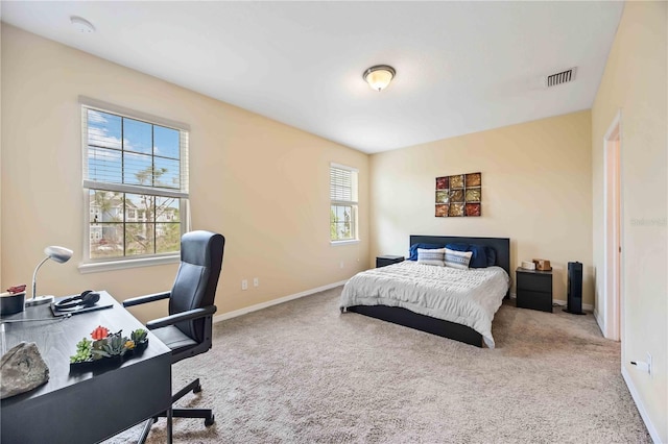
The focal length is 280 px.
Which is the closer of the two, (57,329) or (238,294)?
(57,329)

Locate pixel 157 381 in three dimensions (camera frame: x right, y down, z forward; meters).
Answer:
(-0.67, 0.61, 1.04)

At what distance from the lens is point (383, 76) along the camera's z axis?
2.65 m

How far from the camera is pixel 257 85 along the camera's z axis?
2996 millimetres

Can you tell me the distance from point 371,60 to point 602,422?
309cm

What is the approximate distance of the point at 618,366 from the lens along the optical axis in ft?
7.26

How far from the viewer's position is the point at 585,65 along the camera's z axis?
2598 mm

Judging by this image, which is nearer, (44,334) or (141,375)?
(141,375)

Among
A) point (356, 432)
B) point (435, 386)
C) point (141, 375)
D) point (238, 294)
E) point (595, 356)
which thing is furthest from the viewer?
point (238, 294)

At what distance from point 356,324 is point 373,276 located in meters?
0.61

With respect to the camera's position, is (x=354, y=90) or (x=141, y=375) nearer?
(x=141, y=375)

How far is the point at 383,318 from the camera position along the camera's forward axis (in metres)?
3.28

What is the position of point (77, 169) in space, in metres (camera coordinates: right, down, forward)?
(-2.23, -0.46, 2.39)

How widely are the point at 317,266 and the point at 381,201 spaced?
2.00 metres

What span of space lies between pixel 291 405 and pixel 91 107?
9.85ft

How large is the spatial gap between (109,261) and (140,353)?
203 centimetres

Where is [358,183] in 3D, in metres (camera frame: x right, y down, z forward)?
(0.50, -0.78, 5.65)

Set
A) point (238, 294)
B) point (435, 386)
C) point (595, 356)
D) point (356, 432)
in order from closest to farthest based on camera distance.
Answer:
point (356, 432) → point (435, 386) → point (595, 356) → point (238, 294)

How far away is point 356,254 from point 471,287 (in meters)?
2.79

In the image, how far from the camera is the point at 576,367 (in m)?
2.21

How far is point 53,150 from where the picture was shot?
7.50 ft

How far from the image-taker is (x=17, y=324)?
1399mm

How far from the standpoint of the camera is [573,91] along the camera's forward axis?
3.12m
